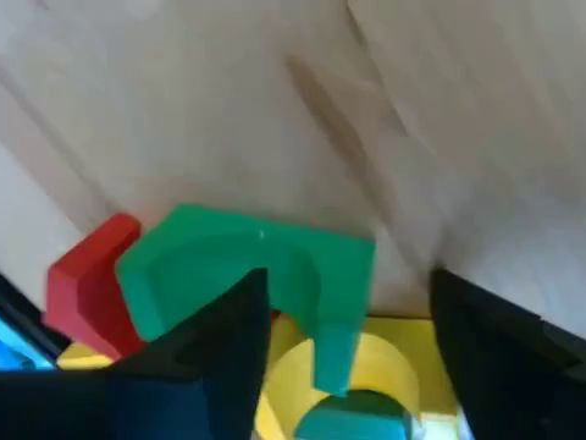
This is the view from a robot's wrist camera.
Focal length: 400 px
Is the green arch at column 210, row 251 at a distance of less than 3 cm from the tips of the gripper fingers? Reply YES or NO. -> NO.
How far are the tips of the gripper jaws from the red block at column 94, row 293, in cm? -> 7.6
